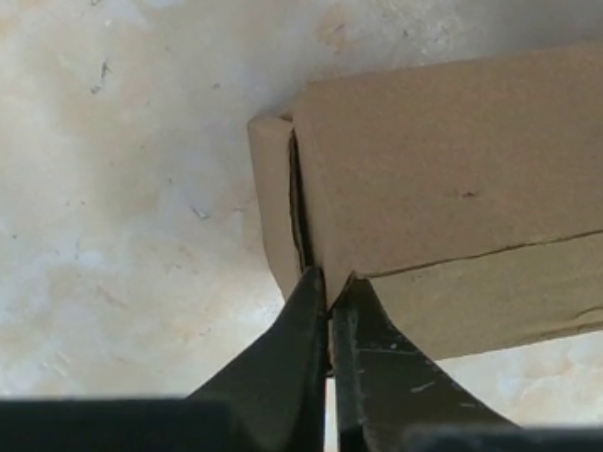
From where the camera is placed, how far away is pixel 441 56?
9.28 inches

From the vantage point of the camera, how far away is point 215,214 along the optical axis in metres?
0.235

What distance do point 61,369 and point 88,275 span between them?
32 mm

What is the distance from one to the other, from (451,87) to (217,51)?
0.096 meters

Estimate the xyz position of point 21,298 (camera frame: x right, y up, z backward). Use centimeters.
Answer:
(-8.7, -2.2, -23.2)

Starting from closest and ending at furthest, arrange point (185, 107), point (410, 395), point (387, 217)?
point (410, 395) → point (387, 217) → point (185, 107)

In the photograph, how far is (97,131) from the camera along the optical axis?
0.226 metres

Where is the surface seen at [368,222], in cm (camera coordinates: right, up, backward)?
(1.2, 0.1, -13.0)

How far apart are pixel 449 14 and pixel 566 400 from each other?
14.4 cm

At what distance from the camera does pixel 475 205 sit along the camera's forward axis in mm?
133

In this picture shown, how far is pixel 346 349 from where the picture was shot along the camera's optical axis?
0.100 metres

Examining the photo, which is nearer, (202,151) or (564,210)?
(564,210)

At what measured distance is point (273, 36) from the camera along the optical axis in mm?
228

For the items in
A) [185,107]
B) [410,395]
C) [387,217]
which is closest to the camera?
[410,395]

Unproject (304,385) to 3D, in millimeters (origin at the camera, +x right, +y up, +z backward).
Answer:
(0, -19, -88)

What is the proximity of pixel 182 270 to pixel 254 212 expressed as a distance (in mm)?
30

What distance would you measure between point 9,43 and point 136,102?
1.58 inches

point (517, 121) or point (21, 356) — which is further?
point (21, 356)

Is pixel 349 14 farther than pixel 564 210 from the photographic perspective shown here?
Yes

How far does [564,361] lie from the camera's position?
10.30 inches

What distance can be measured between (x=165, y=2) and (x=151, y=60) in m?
0.018

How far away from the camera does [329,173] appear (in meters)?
0.138

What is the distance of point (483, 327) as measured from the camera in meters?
0.171
